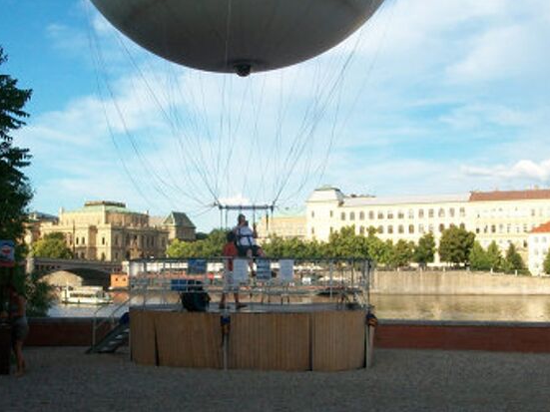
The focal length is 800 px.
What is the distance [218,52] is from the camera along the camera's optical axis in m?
19.6

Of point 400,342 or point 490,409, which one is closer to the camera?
point 490,409

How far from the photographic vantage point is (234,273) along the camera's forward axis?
17906 mm

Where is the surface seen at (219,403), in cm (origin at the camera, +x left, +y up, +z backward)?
(89, -314, -1268)

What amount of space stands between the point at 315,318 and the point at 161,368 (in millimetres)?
3571

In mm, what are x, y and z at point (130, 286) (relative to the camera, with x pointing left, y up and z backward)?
(3435, -1919, -18943)

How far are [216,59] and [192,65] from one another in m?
1.03

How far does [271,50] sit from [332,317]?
21.8 ft

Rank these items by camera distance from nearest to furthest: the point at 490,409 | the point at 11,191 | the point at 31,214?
the point at 490,409
the point at 11,191
the point at 31,214

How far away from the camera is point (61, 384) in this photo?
48.2 feet

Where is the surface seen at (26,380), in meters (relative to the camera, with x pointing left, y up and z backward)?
(4.77, -3.35, -15.21)

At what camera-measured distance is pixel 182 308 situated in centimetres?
1928

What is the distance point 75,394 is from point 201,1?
28.7 ft

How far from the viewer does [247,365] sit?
57.3 ft

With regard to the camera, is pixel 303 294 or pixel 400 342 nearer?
pixel 303 294

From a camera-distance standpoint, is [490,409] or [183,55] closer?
[490,409]

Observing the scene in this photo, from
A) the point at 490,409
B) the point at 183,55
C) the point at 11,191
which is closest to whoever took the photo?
the point at 490,409

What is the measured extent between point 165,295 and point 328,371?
14.6ft

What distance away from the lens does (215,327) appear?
695 inches

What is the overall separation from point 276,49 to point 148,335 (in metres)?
7.46

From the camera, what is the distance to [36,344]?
898 inches

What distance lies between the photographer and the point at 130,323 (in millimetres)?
19189

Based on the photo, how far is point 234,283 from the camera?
17.9m
